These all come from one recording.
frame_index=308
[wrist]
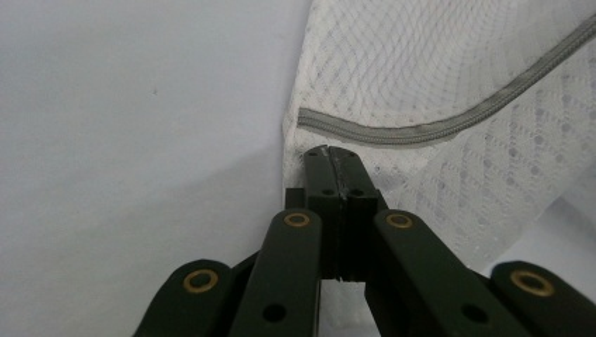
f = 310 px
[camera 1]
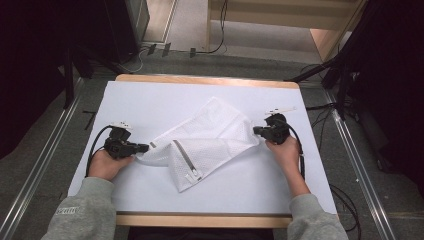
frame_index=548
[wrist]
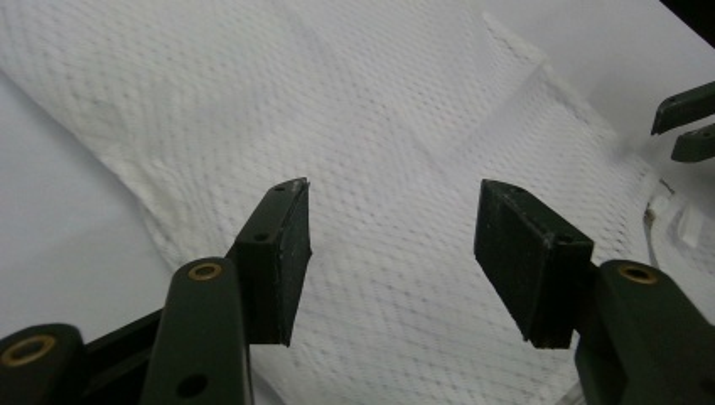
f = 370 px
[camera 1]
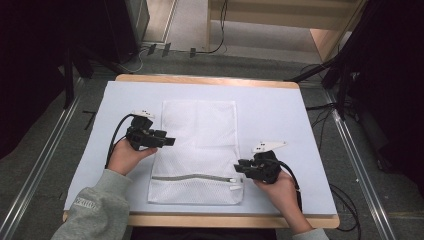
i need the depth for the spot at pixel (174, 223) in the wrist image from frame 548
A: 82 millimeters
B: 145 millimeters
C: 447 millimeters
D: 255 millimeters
B
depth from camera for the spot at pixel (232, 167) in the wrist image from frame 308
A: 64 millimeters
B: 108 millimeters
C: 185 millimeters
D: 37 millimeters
B
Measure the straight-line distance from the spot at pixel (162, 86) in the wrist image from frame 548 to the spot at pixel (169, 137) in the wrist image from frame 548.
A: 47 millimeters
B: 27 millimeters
B
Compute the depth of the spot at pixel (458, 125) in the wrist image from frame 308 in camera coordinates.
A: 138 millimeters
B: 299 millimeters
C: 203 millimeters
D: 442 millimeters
A
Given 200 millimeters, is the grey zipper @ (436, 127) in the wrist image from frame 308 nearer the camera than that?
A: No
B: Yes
B
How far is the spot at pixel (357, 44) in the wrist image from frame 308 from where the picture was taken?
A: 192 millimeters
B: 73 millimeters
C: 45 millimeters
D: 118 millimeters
D
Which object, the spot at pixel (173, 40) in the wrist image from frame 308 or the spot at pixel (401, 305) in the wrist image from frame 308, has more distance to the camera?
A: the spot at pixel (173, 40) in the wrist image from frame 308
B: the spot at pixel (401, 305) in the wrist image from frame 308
A
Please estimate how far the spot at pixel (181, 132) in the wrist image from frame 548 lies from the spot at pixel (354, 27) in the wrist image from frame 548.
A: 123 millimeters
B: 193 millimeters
A
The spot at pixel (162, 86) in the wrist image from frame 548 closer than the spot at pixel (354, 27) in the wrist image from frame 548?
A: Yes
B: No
A
